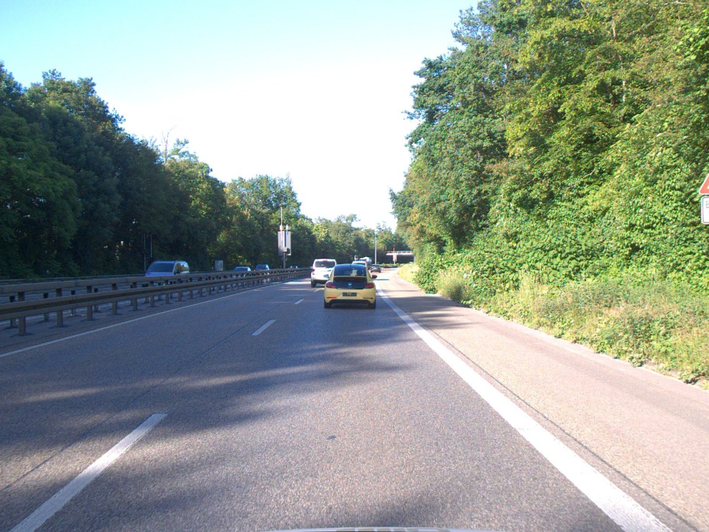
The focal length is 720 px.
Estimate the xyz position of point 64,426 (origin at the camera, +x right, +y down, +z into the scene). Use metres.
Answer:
(-2.67, 1.41, 6.60)

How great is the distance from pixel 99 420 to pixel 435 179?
1787 inches

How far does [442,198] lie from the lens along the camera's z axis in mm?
47975

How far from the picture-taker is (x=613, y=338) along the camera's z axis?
13.0 m

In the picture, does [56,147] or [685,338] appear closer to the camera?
[685,338]

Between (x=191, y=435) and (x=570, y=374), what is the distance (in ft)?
19.2

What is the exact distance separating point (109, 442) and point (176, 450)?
0.66m

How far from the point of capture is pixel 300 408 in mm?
7594

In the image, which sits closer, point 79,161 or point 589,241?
point 589,241

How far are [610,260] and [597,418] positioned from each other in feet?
51.7

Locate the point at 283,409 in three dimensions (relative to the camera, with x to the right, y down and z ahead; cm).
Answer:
(-75, 144, 755)

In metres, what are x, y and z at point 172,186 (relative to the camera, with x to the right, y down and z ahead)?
(-18.92, -7.83, 74.30)

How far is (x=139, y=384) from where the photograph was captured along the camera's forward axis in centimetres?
889

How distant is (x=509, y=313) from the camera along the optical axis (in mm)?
20786

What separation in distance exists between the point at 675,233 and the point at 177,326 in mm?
12202

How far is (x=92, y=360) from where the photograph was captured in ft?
35.7

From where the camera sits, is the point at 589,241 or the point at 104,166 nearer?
the point at 589,241

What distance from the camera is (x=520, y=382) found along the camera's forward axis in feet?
30.9

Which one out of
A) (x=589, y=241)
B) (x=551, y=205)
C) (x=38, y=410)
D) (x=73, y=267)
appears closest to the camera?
(x=38, y=410)

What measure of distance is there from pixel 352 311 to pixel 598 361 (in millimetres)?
11595

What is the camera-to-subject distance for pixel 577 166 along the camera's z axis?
89.3 ft

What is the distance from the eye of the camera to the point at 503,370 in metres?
10.4

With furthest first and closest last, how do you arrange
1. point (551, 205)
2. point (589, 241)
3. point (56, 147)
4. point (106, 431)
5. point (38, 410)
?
point (56, 147) > point (551, 205) > point (589, 241) > point (38, 410) > point (106, 431)
